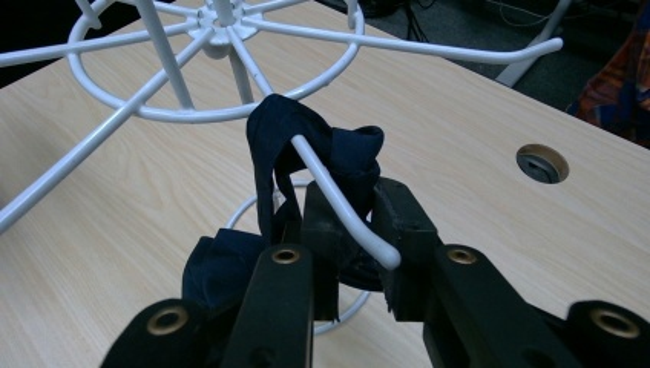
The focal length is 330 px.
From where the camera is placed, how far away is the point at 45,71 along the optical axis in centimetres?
43.1

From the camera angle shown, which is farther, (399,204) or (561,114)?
(561,114)

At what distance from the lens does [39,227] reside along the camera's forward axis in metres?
0.307

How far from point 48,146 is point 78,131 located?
0.033m

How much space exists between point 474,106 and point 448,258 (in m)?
0.351

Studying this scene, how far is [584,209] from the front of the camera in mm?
302

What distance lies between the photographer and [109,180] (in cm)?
33.3

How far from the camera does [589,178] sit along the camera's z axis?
0.320 metres

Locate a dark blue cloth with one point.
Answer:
(276, 131)

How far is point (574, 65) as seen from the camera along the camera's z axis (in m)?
1.300

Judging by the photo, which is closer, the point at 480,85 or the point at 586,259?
the point at 586,259

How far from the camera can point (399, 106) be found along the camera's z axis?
0.378 meters

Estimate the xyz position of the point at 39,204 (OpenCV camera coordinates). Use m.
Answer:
(-0.276, 0.020, 0.320)

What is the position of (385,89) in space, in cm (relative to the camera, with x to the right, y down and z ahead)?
(7.2, -11.1, 39.3)

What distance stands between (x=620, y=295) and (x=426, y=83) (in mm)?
272

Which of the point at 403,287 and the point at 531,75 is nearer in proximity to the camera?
the point at 403,287

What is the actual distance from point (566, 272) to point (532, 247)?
3.0cm

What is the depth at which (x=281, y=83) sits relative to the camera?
404 mm
